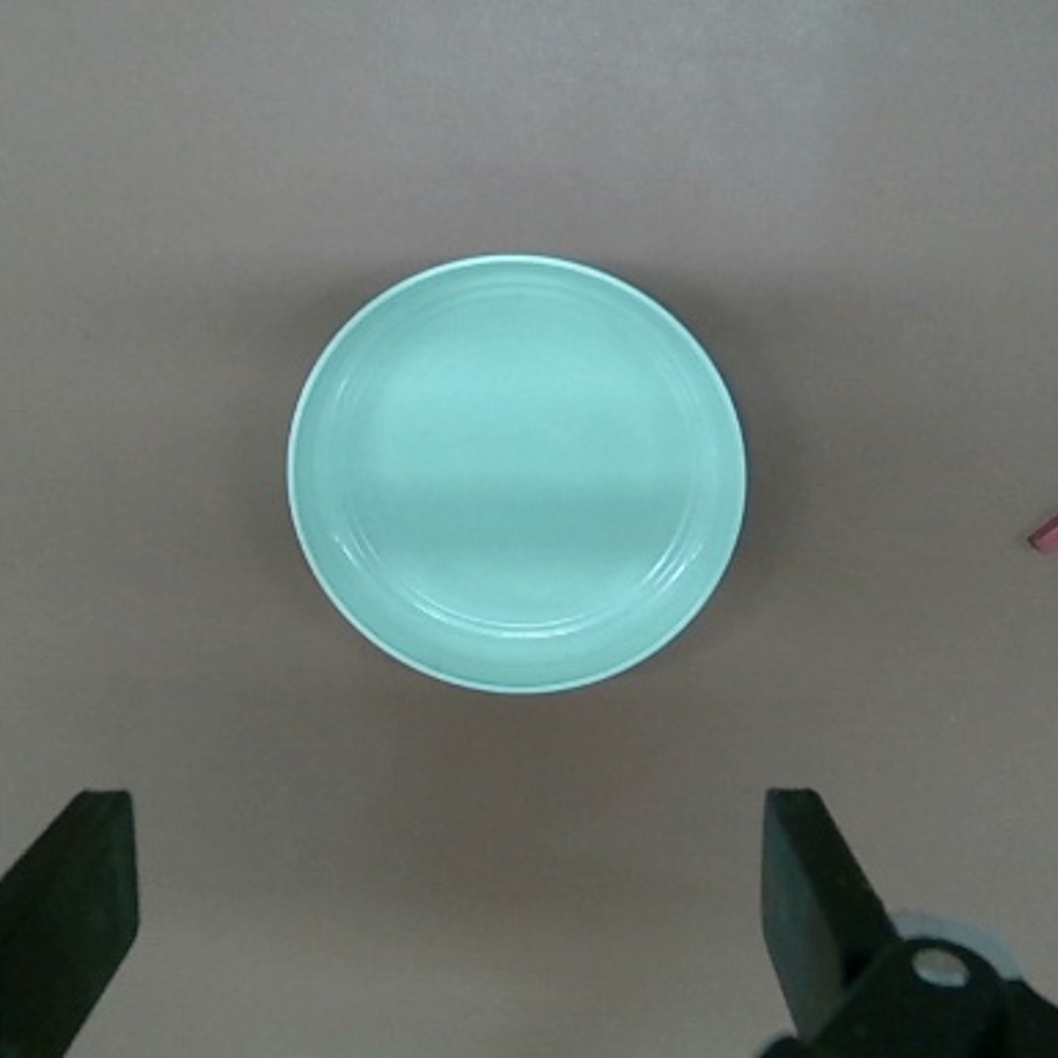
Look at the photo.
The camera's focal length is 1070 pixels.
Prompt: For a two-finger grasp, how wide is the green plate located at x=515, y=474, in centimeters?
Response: 19.6 cm.

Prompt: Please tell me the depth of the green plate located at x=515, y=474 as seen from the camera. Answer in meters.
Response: 0.479 m.

